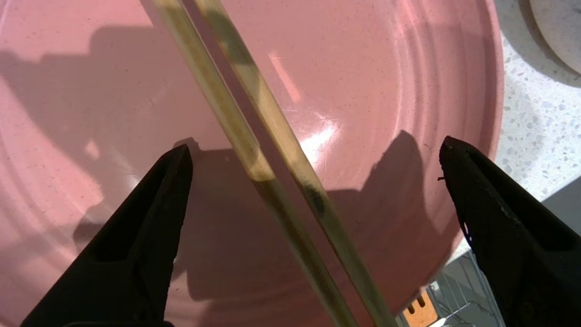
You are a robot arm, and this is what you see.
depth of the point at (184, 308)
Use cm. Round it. 13 cm.
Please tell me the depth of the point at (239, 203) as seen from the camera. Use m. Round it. 0.14 m.
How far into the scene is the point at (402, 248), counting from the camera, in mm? 141 mm.
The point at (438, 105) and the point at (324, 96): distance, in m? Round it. 0.05 m.
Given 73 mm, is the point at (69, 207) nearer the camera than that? No.
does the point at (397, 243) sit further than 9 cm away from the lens Yes.
